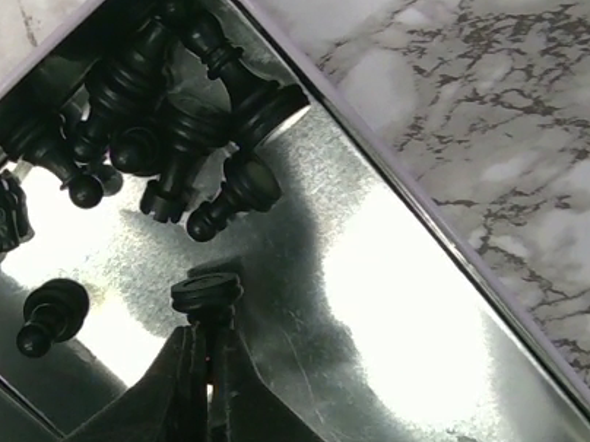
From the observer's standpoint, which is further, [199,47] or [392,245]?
[392,245]

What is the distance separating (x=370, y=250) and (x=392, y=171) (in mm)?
22

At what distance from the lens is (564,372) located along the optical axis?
172 mm

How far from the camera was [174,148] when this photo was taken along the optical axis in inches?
5.63

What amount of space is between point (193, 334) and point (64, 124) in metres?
0.057

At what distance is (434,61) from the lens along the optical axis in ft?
0.513

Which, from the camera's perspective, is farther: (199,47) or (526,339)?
(526,339)

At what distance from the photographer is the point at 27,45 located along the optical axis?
0.491ft

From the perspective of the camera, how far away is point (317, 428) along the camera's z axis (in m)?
0.177

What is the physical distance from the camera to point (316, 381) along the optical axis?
17.3cm

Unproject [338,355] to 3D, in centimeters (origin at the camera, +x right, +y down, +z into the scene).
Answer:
(1.1, 3.6, 17.2)

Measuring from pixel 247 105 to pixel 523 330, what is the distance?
92 millimetres

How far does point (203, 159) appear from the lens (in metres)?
0.152

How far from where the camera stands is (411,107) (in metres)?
0.158

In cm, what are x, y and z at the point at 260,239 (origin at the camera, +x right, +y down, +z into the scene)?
(-0.9, 0.5, 16.2)

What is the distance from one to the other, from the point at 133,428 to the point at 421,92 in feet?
0.356

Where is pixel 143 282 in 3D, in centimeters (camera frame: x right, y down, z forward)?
(-4.0, 1.6, 16.5)

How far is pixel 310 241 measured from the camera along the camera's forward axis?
164 millimetres

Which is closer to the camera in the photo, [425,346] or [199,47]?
[199,47]

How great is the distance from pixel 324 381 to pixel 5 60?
0.117 m

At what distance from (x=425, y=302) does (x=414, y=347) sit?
0.013m
